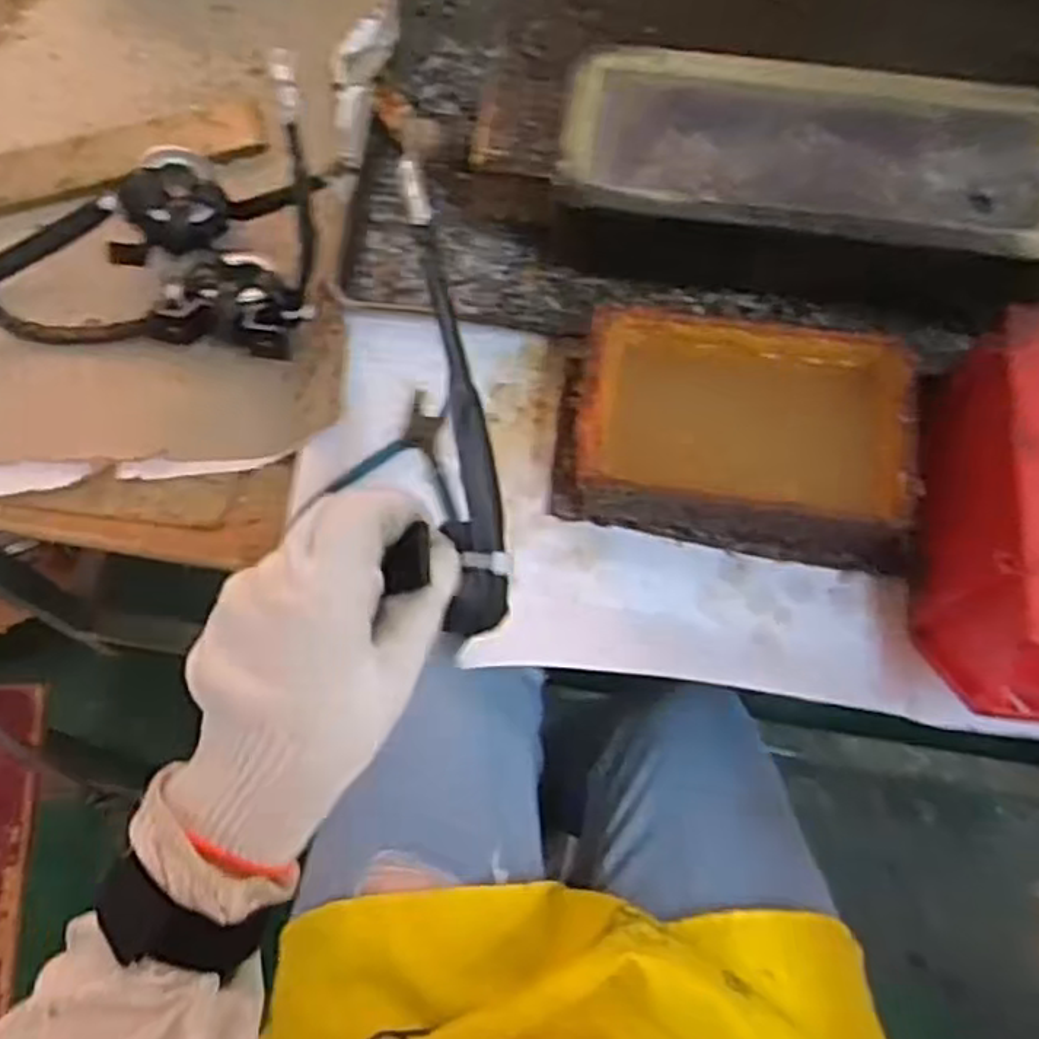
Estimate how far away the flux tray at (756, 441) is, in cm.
59.5
